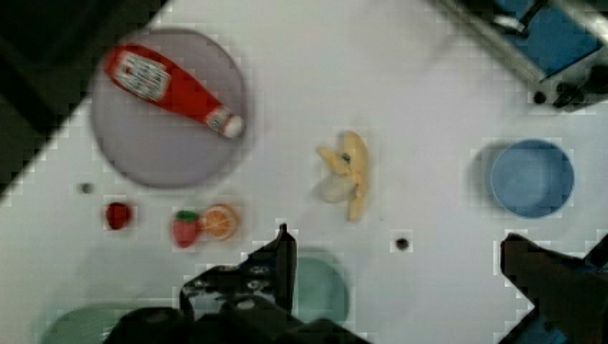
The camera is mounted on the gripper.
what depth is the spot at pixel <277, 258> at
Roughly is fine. The depth is 13 centimeters.
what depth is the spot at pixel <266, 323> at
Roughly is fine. The depth is 9 centimeters.
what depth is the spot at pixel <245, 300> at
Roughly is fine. The depth is 10 centimeters.
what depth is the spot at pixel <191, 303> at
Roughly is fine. The depth is 11 centimeters.
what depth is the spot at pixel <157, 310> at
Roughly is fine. The depth is 10 centimeters.
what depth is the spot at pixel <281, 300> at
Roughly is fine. The depth is 11 centimeters.
